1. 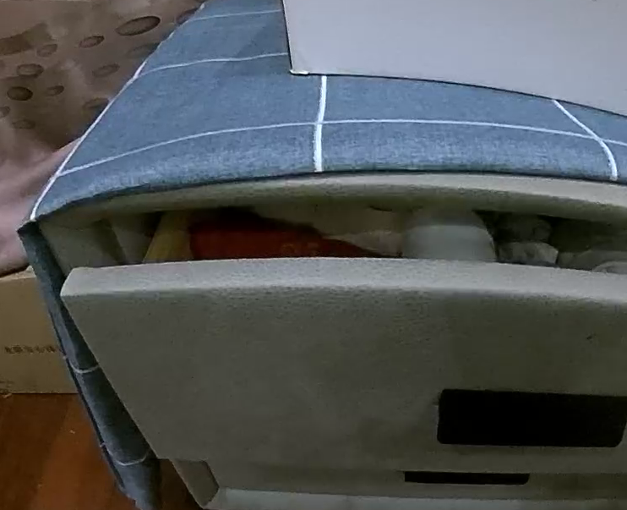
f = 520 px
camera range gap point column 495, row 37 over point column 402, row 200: 40 mm.
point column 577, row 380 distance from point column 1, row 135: 647 mm.
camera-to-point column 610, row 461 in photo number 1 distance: 250 mm.
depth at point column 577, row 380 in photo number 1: 207 mm.
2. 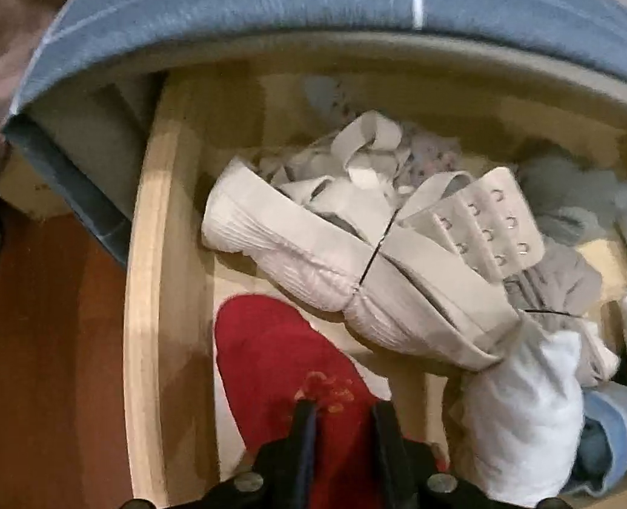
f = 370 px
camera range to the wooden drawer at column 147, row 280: 131 mm.
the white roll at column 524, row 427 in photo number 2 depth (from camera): 109 mm.
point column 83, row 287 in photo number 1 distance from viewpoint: 199 mm.
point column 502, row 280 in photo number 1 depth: 183 mm.
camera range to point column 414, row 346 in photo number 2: 152 mm.
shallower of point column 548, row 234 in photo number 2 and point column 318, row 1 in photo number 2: Point column 318, row 1 in photo number 2.
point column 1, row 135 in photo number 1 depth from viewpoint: 558 mm.
